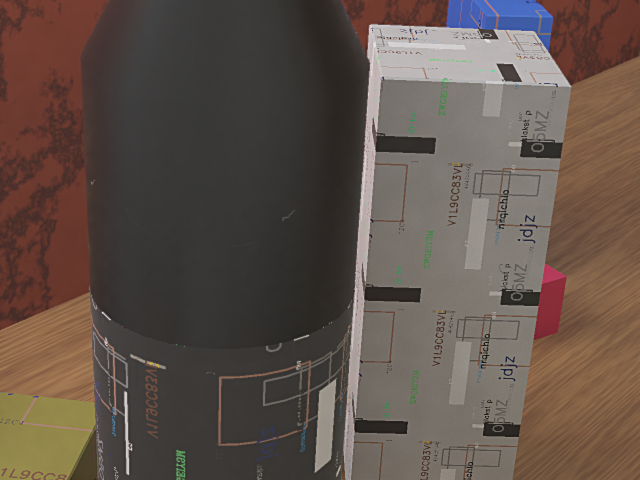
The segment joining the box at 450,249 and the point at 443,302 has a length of 2.4 cm.
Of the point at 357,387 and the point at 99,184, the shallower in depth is the point at 99,184.
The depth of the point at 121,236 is 34.8 cm.
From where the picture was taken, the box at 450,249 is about 46.4 cm away.
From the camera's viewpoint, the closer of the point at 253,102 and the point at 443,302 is the point at 253,102.
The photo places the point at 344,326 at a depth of 38.1 cm.
